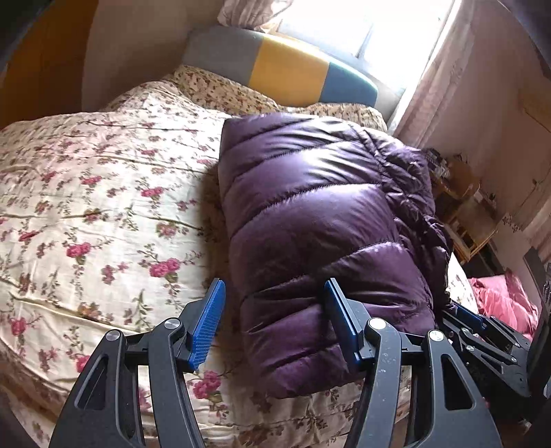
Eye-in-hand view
**Question:** quick q: the purple jacket at <320, 241> under 200 mm from the cam? (Y/N)
**Answer:** Y

**Question:** quick q: the point at <344, 286> under 73 mm from the cam? (Y/N)
**Answer:** N

**Question:** quick q: the flowered bed at <103, 207> under 420 mm from the cam? (Y/N)
**Answer:** Y

**Question:** quick q: the point at <323, 102> under 1800 mm from the cam? (Y/N)
**Answer:** Y

